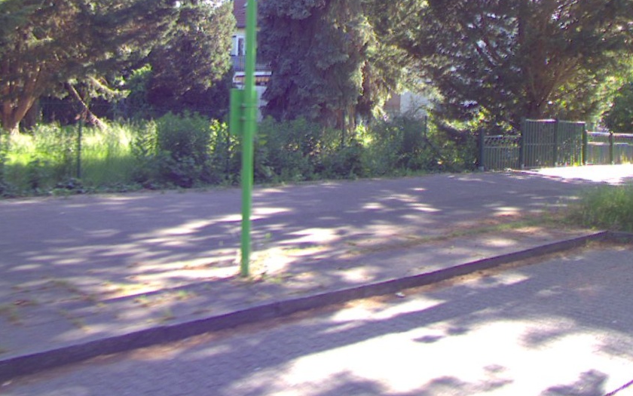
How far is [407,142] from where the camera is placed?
57.5 ft

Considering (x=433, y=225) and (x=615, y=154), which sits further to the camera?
(x=615, y=154)

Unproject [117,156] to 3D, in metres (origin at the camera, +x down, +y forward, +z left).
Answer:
(-0.73, 13.71, 3.72)

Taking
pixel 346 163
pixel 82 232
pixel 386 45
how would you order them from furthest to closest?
pixel 386 45 → pixel 346 163 → pixel 82 232

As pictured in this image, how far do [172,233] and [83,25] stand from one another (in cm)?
1538

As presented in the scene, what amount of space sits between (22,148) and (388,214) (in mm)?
5759

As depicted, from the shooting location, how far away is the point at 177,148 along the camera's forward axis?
11597mm

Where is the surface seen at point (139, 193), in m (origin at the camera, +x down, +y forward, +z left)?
(-0.05, 9.78, 2.36)

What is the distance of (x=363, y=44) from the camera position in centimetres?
2635

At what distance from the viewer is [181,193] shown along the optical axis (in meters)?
10.1

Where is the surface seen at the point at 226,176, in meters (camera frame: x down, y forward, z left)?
(-0.32, 11.61, 1.41)

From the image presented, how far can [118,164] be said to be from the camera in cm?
1168

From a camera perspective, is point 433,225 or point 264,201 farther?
point 264,201

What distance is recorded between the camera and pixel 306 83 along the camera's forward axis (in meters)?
23.9

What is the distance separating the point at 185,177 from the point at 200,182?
41 centimetres

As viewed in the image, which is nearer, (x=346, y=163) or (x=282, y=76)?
(x=346, y=163)

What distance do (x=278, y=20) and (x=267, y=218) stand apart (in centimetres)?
1739

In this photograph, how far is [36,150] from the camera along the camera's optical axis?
9741 millimetres

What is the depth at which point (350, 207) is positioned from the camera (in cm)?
979

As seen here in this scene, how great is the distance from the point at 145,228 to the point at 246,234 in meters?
1.01

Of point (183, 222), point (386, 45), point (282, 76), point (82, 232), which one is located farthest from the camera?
point (282, 76)

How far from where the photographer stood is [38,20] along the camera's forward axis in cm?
2228

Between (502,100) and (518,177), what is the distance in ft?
26.8
